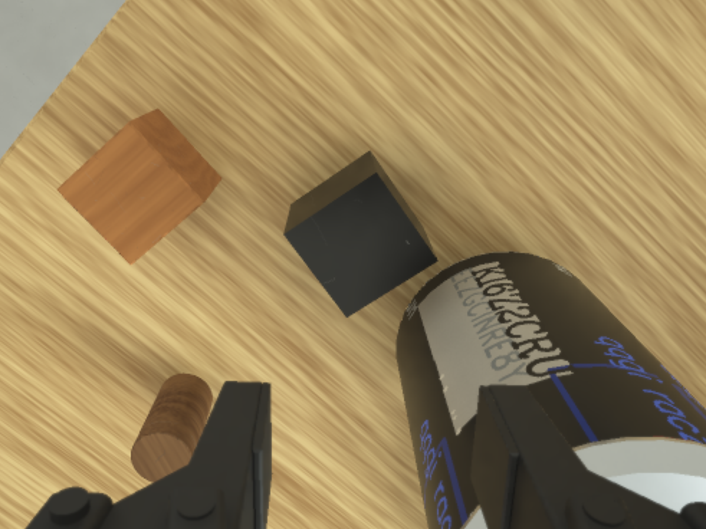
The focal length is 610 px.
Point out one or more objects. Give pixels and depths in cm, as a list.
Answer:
- can [581,393]: 13.8 cm
- cylinder [171,427]: 20.6 cm
- cube [358,235]: 18.3 cm

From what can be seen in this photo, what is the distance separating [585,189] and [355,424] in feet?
0.40

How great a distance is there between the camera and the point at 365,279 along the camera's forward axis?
18.8 centimetres

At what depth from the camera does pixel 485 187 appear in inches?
8.38

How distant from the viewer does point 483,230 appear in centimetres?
21.9

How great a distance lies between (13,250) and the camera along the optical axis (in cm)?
21.6

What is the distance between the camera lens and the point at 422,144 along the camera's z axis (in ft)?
0.68

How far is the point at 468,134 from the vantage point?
0.21m

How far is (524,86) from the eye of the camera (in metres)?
0.20

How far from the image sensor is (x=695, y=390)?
24.4cm

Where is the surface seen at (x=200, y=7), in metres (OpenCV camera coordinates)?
(-0.049, -0.082, 0.188)

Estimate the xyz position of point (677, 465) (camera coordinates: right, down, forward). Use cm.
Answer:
(5.9, 3.6, 12.1)
